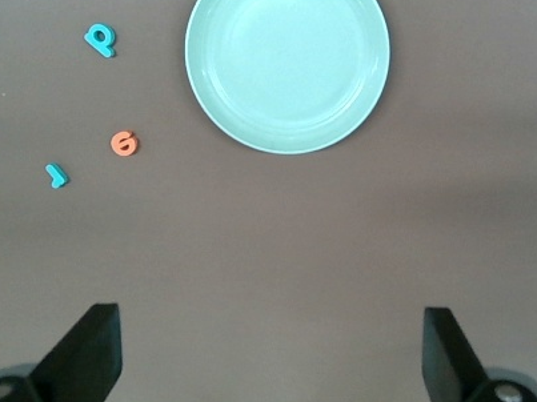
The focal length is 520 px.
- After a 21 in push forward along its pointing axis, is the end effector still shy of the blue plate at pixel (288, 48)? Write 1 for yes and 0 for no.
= 0
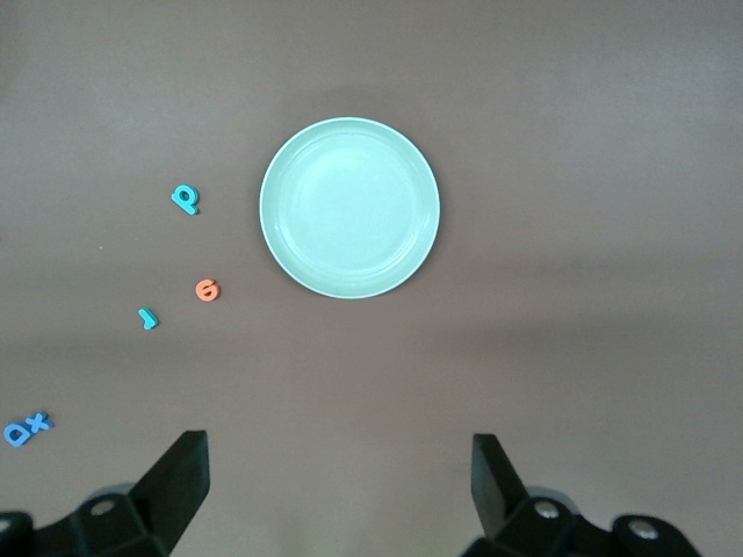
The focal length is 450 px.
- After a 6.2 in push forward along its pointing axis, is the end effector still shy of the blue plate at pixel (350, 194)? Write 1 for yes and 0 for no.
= 1
